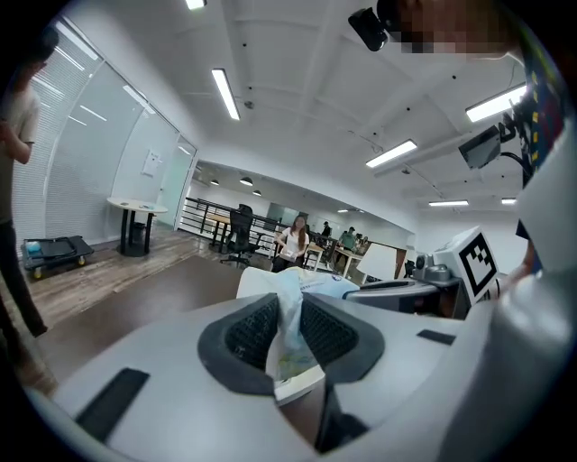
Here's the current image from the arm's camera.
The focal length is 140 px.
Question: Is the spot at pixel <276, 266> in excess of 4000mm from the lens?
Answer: no

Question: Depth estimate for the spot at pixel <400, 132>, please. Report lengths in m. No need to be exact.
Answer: 2.06m

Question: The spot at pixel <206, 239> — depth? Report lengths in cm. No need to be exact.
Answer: 332cm

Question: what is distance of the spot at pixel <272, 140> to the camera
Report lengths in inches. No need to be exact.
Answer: 138in

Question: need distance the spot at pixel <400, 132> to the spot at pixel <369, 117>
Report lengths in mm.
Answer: 768mm

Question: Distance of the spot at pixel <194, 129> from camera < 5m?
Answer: yes

